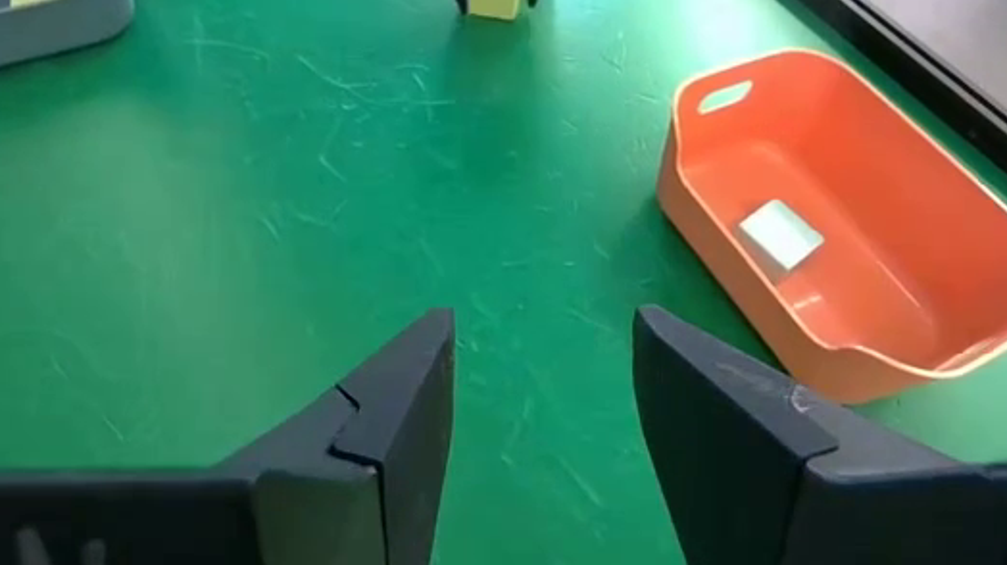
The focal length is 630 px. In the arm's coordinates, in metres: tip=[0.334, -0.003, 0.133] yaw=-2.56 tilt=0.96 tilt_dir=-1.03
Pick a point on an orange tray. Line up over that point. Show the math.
Orange tray: at (858, 229)
Where the gripper would land: (506, 512)
Error right in the picture ≈ 0.174 m
Error up in the picture ≈ 0.131 m
Picture right, in the arm's axes = (cos(yaw), sin(yaw)) = (cos(-2.56), sin(-2.56)) = (-0.836, -0.549)
Picture up, in the arm's axes = (-sin(yaw), cos(yaw)) = (0.549, -0.836)
Move = error right × picture right + error up × picture up = 0.174 × (-0.836, -0.549) + 0.131 × (0.549, -0.836) = (-0.074, -0.205) m
Target = tip + move = (0.334, -0.003) + (-0.074, -0.205) = (0.260, -0.208) m
Length of the move = √((-0.074)² + (-0.205)²) = 0.218 m
Already lined up (within 0.02 m)? 0.218 ≥ 0.02, so no
